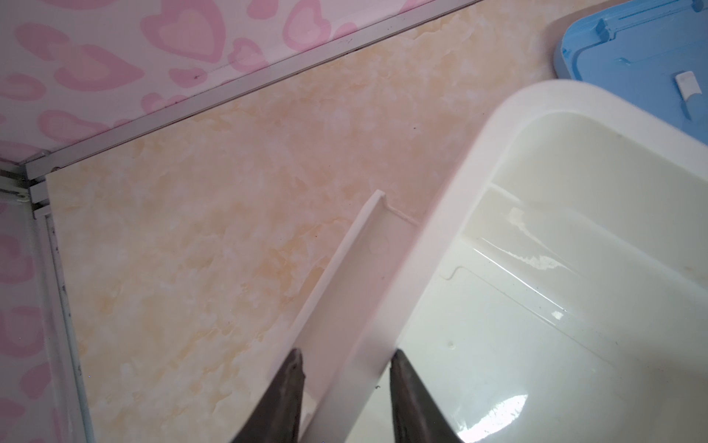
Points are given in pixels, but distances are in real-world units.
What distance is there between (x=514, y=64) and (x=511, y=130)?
265mm

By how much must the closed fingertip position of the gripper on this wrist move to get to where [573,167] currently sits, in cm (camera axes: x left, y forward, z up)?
(-10.5, 1.9, 7.4)

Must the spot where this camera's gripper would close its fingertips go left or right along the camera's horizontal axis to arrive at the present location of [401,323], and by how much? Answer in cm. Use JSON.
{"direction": "right", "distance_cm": 2.0}

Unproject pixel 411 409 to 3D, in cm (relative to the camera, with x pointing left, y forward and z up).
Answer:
(-1.8, 6.6, -4.7)

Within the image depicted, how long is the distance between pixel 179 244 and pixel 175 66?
0.18 meters

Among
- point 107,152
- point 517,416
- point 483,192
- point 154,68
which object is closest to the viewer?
point 483,192

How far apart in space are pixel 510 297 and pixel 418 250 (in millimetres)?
215

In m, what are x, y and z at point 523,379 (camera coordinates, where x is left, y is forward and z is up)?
(-0.168, 0.232, -0.139)

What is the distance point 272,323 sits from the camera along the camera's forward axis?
0.842ft

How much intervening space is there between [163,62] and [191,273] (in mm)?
212

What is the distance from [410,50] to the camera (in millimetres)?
290

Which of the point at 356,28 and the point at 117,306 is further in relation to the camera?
the point at 356,28

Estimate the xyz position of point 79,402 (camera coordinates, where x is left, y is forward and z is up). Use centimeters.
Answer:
(29.4, 27.4, -18.8)

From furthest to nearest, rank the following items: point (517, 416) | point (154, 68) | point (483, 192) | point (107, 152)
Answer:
point (107, 152), point (154, 68), point (517, 416), point (483, 192)

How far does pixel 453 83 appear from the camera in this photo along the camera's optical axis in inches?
11.10

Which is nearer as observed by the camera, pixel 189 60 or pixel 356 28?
pixel 189 60

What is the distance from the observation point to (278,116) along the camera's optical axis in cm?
28.6

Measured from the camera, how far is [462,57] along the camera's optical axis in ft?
0.94

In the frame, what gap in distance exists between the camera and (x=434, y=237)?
8.7 cm

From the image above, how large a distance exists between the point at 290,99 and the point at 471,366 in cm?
32.4

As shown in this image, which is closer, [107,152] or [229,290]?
[229,290]

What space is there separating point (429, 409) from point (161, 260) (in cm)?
30.2

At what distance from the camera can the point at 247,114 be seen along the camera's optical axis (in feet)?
0.95

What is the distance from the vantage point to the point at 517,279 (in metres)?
0.24

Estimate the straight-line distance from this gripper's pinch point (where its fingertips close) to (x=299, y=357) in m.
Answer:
0.02

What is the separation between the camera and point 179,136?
288mm

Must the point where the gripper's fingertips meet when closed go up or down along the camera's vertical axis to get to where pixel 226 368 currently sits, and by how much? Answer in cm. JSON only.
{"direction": "down", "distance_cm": 9.0}
